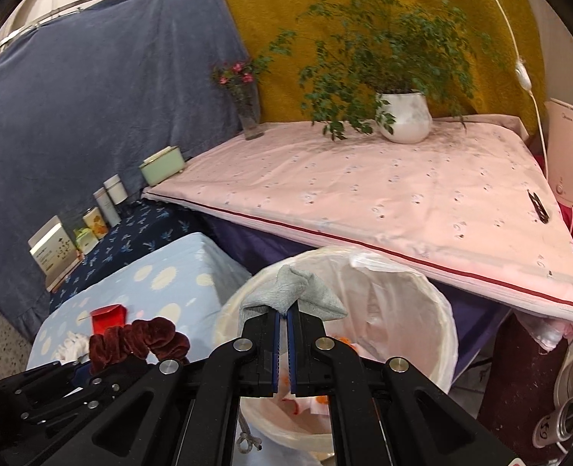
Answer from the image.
Seen from the camera, the grey drawstring pouch located at (293, 289) lies at a depth of 0.110 m.
Measured from the camera, the spot at pixel (231, 166) is 0.753 m away.
Behind the spot at pixel (152, 226), at a greater camera distance, sits the spot at pixel (214, 104), by 0.317 m.
Going straight from the grey drawstring pouch located at (293, 289) to the spot at pixel (214, 104) covers 1.243 m.
The distance separating the spot at pixel (116, 94) and the spot at pixel (452, 232) is roughly 1.247 m.
